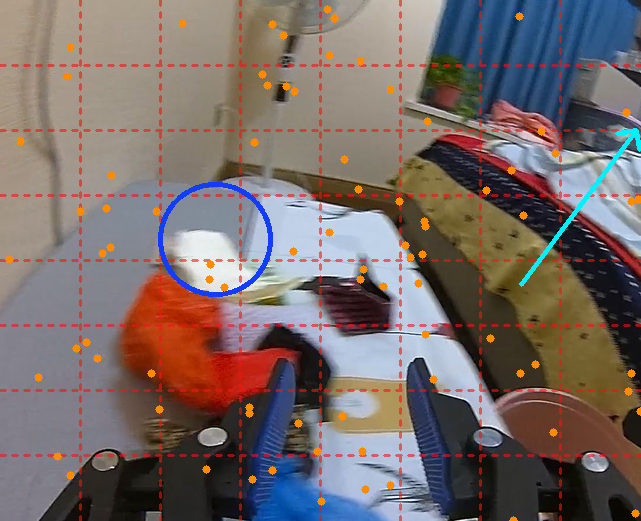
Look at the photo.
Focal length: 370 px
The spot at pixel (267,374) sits 9 in from the camera.
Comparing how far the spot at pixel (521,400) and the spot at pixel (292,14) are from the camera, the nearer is the spot at pixel (521,400).
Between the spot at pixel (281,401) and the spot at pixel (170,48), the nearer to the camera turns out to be the spot at pixel (281,401).
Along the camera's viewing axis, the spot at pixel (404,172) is 49 in out.
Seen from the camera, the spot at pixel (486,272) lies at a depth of 28 in.
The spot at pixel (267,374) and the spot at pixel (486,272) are 24 in apart.
